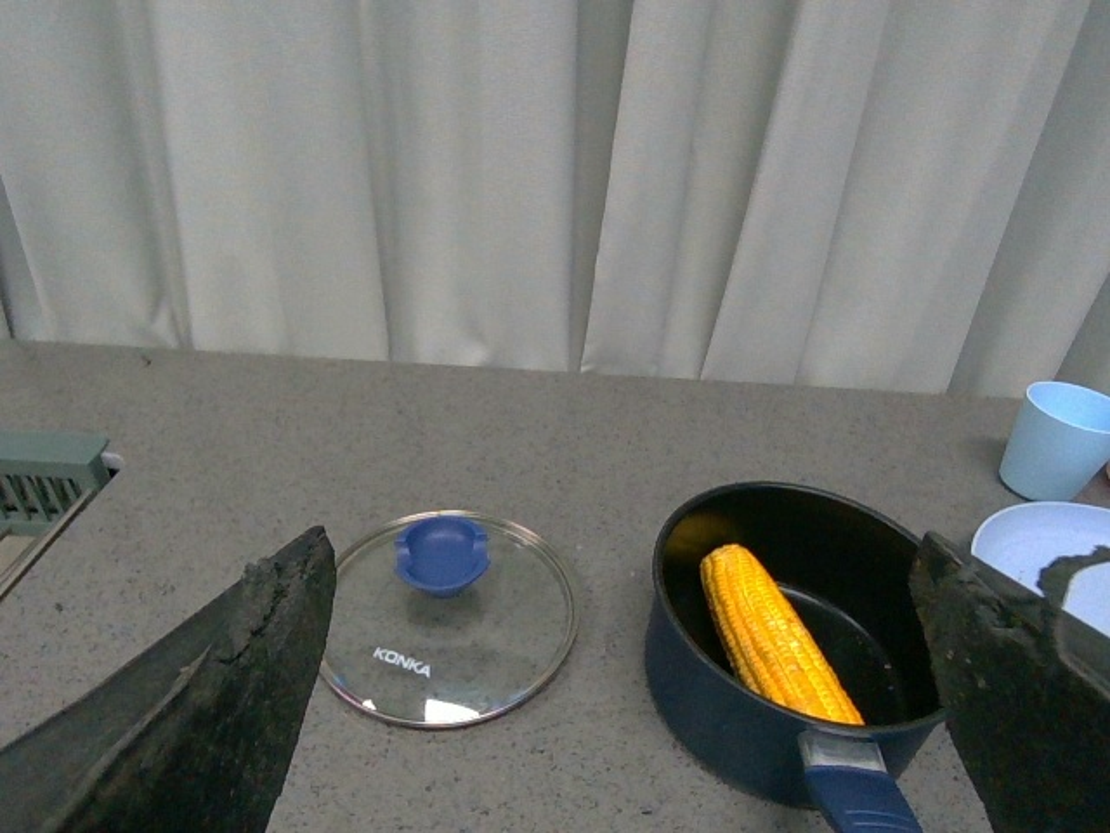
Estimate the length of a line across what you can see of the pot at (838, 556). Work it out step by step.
True span: about 17.6 cm
Edges: (782, 801), (812, 491)
Span in the image = sqrt((812 - 782)^2 + (801 - 491)^2) = 311 px
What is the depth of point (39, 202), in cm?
62.3
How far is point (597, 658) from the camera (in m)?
0.423
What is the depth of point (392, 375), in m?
0.692
